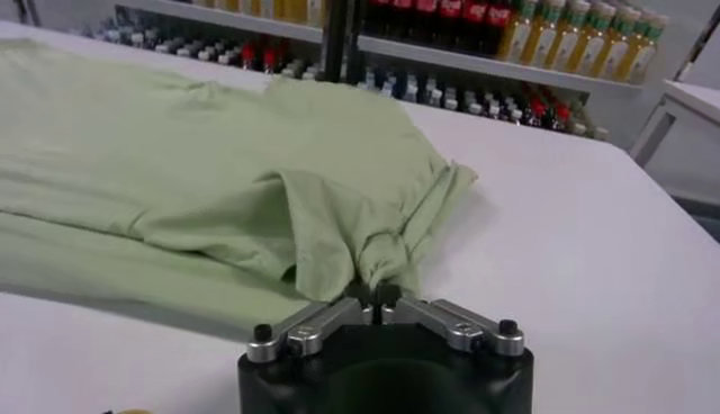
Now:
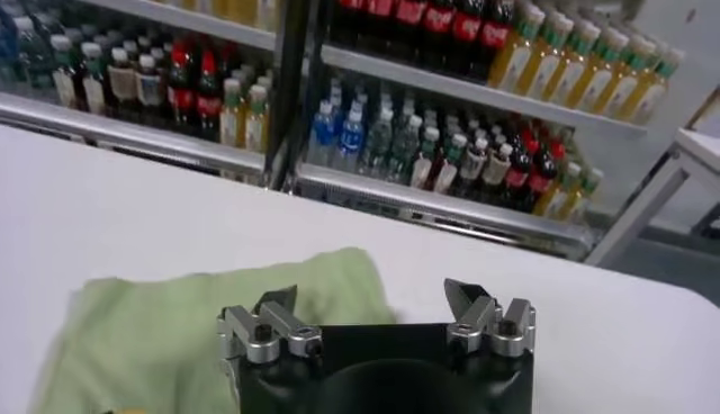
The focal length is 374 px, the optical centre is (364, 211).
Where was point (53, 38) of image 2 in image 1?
[156, 47]
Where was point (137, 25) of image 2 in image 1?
[212, 35]
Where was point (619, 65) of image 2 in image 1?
[610, 33]
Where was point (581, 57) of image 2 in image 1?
[575, 29]
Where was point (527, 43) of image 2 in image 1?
[526, 20]
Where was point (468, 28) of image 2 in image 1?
[476, 11]
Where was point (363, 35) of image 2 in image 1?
[391, 25]
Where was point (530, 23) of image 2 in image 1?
[528, 3]
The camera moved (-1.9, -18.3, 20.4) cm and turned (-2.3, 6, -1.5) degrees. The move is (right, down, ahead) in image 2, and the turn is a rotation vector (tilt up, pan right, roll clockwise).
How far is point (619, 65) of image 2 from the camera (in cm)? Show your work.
Match in image 1: (610, 33)
Lens distortion: small
Corrected for the turn = (610, 33) rotated by (2.3, -6, 1.5) degrees = (566, 32)
Disparity in x = 566 - 619 = -53 px
Pixels from centre = 566 - 364 = 202 px
Depth = (focal length * move right - pixels from centre * move ahead) / disparity = (374 * (-1.9) - 202 * 20.4) / (-53) = (-710.6 - 4120.8) / (-53) = -4831.4 / (-53) = 91.2 cm
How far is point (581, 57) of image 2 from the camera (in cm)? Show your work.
Match in image 1: (575, 29)
Lens distortion: small
Corrected for the turn = (575, 29) rotated by (2.3, -6, 1.5) degrees = (534, 25)
Disparity in x = 534 - 581 = -47 px
Pixels from centre = 534 - 364 = 170 px
Depth = (focal length * move right - pixels from centre * move ahead) / disparity = (374 * (-1.9) - 170 * 20.4) / (-47) = (-710.6 - 3468) / (-47) = -4178.6 / (-47) = 88.9 cm
